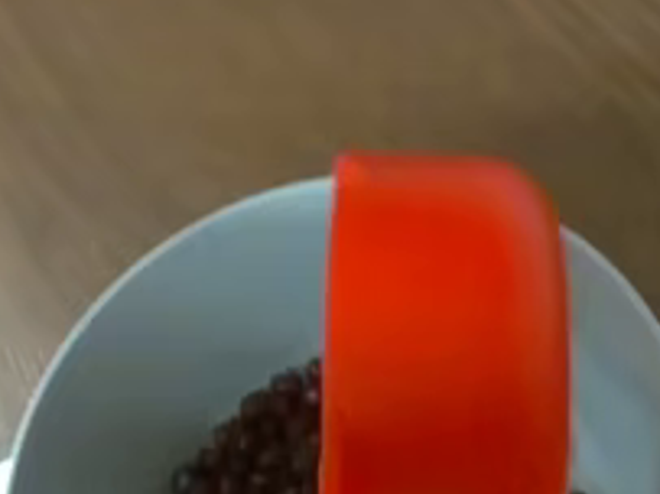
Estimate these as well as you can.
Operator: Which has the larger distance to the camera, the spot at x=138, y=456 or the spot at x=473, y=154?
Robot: the spot at x=473, y=154
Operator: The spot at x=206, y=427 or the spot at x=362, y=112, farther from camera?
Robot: The spot at x=362, y=112 lies farther out.
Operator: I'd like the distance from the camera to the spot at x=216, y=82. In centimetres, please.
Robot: It's roughly 35.7 cm from the lens.
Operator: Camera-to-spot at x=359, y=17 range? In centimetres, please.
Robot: 35.8 cm, roughly.
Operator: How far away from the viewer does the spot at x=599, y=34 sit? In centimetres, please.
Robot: Depth: 32.9 cm.
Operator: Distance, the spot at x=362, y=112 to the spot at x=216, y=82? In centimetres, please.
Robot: My estimate is 5.5 cm.
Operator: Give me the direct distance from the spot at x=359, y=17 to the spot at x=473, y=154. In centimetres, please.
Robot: About 7.2 cm apart.
